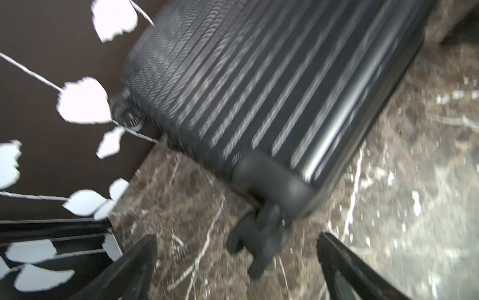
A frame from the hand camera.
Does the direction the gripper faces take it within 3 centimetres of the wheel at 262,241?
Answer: No.
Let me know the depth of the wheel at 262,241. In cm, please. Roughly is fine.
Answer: 15 centimetres.
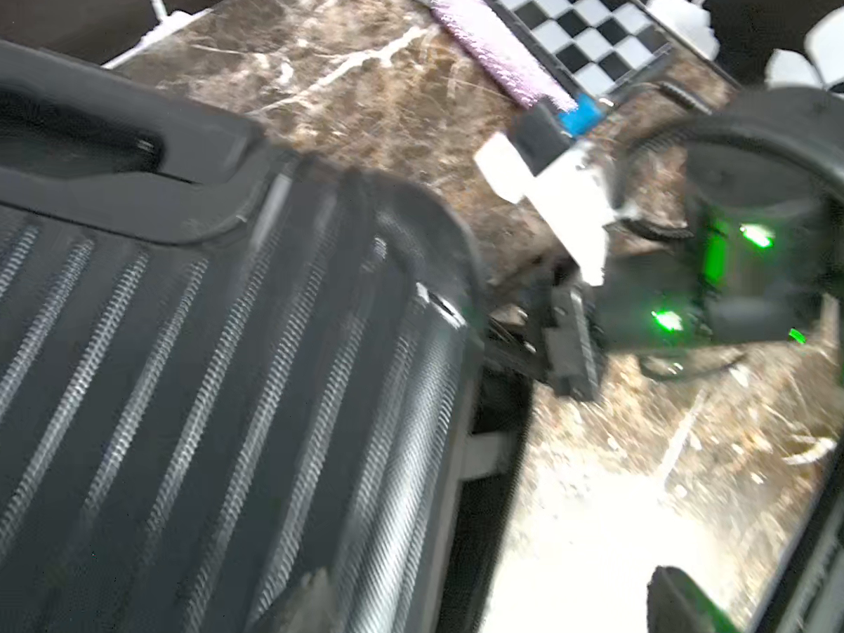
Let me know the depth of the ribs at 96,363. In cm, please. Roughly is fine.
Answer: 15 centimetres.
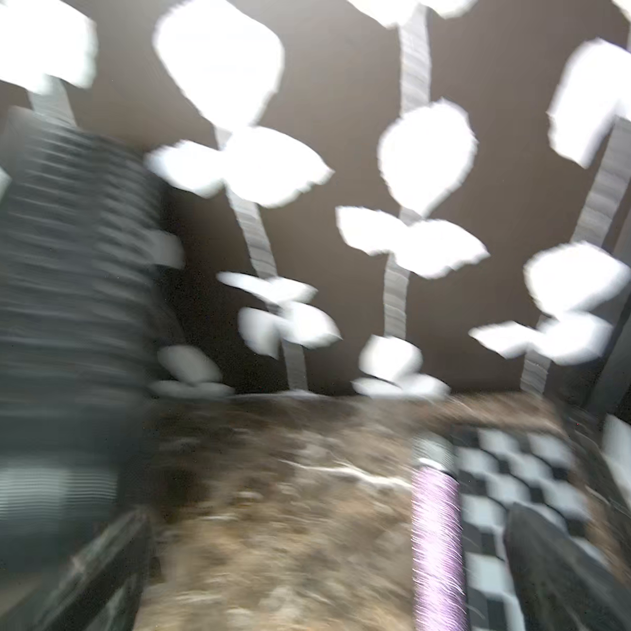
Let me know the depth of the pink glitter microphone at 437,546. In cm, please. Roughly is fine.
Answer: 40 centimetres.
